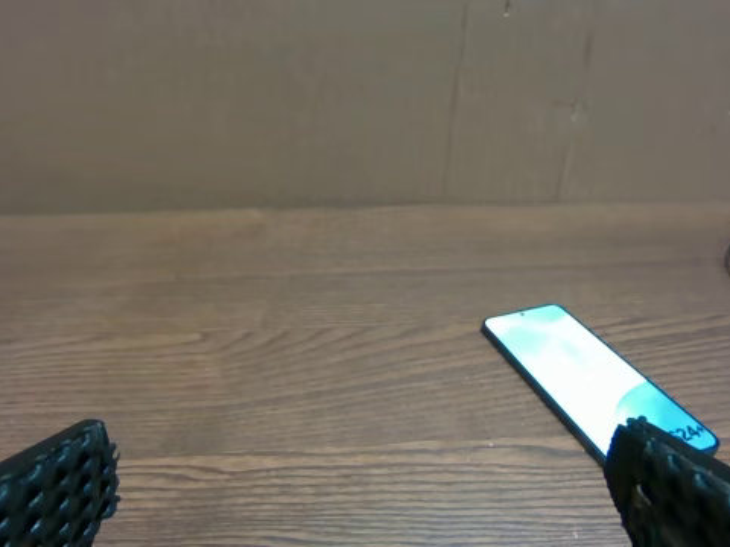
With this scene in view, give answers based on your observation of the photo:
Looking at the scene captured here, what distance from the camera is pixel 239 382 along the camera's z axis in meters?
0.35

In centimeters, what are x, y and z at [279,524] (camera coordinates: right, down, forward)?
(-4.5, 13.2, 25.7)

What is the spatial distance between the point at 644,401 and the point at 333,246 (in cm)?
31.6

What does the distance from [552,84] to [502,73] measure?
62mm

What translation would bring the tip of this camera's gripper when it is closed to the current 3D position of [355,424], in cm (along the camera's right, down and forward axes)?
(-0.3, 6.3, 22.1)

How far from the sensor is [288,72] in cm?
55.0

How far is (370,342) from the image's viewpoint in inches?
15.31

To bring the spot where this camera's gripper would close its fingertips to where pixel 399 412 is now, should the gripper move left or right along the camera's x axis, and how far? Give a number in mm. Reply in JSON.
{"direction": "right", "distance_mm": 26}

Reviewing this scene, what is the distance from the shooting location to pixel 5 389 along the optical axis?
335 millimetres

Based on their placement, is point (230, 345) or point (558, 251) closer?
point (230, 345)

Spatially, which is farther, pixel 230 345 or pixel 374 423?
pixel 230 345

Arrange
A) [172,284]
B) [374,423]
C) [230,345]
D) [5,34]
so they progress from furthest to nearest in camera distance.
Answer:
[5,34]
[172,284]
[230,345]
[374,423]

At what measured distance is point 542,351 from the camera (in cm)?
36.9

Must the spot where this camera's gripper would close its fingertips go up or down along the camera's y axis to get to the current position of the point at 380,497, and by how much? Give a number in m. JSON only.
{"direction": "down", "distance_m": 0.090}

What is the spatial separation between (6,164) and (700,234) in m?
0.82

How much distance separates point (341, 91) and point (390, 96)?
56mm

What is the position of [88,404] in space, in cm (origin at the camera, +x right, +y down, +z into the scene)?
(-18.6, 8.8, 32.5)

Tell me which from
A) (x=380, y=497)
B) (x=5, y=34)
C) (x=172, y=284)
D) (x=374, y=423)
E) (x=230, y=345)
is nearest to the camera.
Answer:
(x=380, y=497)

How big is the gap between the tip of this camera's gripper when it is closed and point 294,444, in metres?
0.22

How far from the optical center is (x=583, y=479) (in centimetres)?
28.4

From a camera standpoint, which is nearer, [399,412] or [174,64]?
[399,412]

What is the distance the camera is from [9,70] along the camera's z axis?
532 millimetres

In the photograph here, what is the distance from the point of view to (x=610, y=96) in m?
0.59

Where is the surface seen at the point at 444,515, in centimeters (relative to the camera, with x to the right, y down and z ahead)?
(4.2, 12.9, 26.3)

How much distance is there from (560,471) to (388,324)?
0.558 feet

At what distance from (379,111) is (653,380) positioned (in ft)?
1.29

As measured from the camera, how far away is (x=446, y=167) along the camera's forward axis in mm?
617
